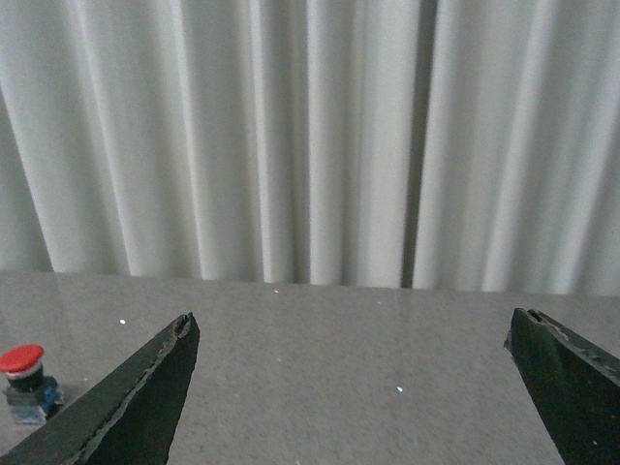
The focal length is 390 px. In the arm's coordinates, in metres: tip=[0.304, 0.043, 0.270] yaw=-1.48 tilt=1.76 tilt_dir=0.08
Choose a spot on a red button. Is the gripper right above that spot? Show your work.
Red button: at (22, 357)
Going straight down, the gripper lands: below the image
Offset right in the image ≈ -0.296 m
Offset up in the image ≈ 0.227 m
Image right, in the arm's axes = (cos(yaw), sin(yaw)) = (cos(-1.48), sin(-1.48)) = (0.091, -0.996)
Image up, in the arm's axes = (-sin(yaw), cos(yaw)) = (0.996, 0.091)
Move = offset right × image right + offset up × image up = -0.296 × (0.091, -0.996) + 0.227 × (0.996, 0.091) = (0.199, 0.315) m
Goal = tip + move = (0.304, 0.043) + (0.199, 0.315) = (0.503, 0.358) m
Distance to move = √(0.199² + 0.315²) = 0.373 m
Lined up (within 0.02 m)? 0.373 ≥ 0.02, so no
